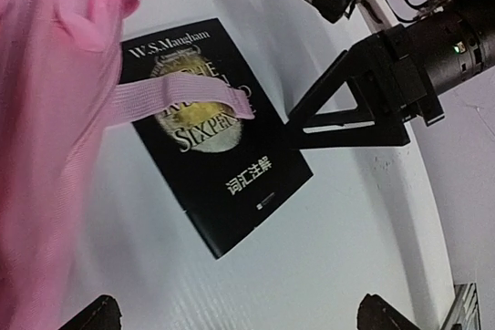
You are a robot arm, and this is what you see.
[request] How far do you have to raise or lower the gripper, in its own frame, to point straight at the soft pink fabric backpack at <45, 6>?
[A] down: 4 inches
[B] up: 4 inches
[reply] B
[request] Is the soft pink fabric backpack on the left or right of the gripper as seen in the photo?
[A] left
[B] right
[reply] A
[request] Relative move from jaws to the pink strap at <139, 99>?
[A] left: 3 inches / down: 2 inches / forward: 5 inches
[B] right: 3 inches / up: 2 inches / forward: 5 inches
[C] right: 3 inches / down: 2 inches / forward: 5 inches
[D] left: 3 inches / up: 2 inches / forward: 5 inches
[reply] D
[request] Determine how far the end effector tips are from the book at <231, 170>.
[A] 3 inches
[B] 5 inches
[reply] B
